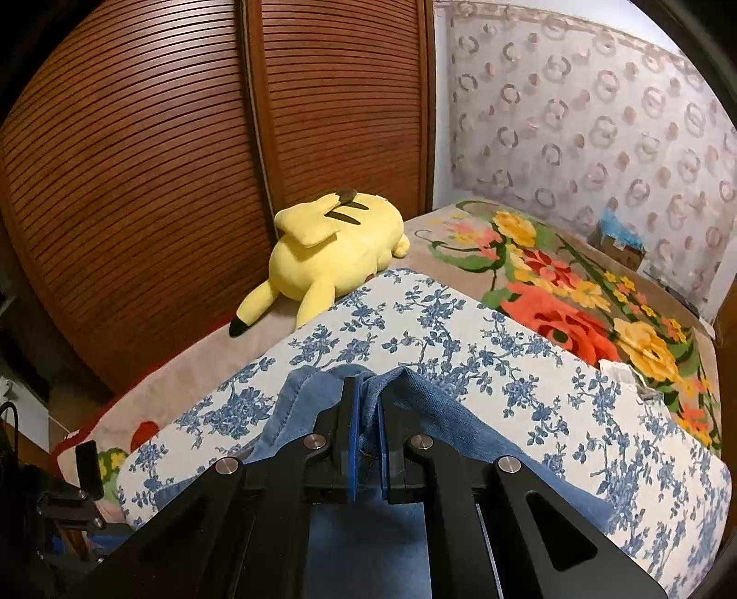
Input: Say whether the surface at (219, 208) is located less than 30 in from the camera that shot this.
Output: Yes.
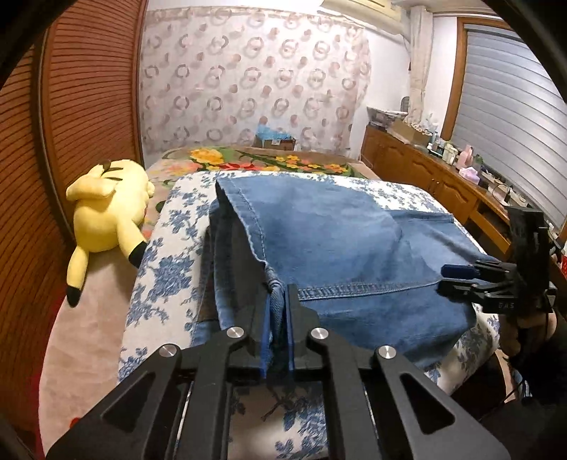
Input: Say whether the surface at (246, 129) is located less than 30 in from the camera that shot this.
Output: No.
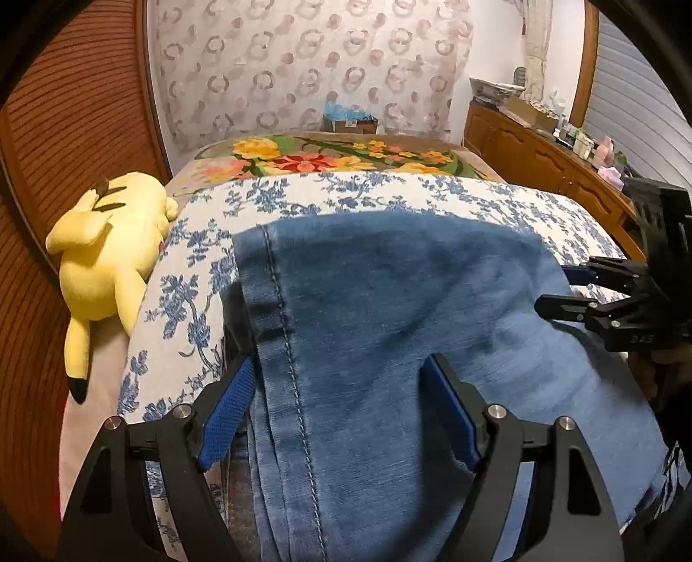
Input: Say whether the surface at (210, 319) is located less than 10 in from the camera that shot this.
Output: Yes.
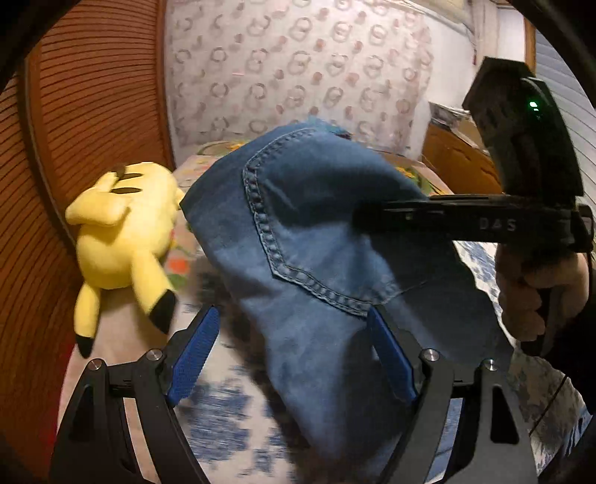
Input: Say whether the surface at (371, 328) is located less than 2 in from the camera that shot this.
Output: No.
